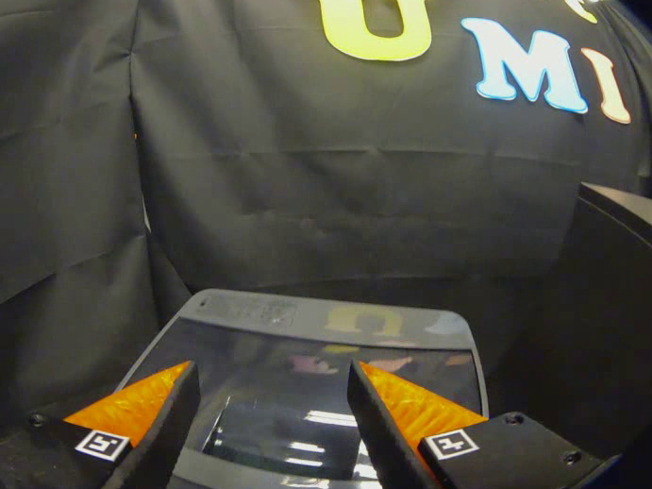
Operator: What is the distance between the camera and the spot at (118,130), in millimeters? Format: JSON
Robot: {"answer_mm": 555}
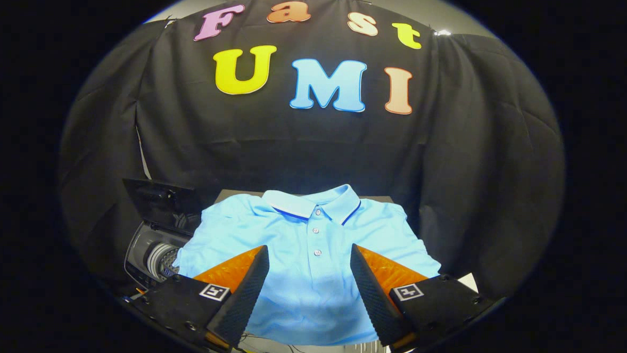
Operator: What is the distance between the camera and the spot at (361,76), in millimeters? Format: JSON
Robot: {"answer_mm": 705}
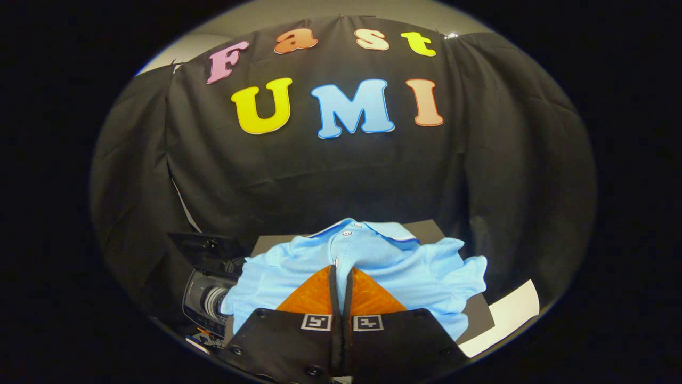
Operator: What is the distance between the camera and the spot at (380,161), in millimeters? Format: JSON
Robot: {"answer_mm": 852}
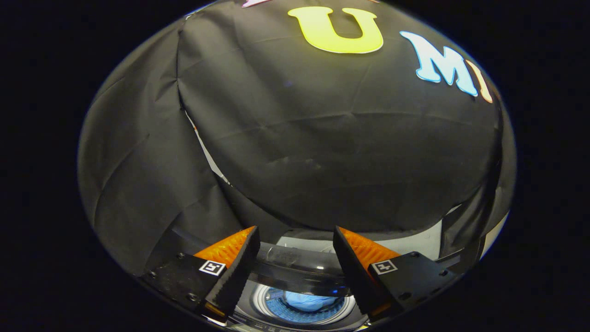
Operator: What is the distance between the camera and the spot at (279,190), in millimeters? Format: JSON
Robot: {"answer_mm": 738}
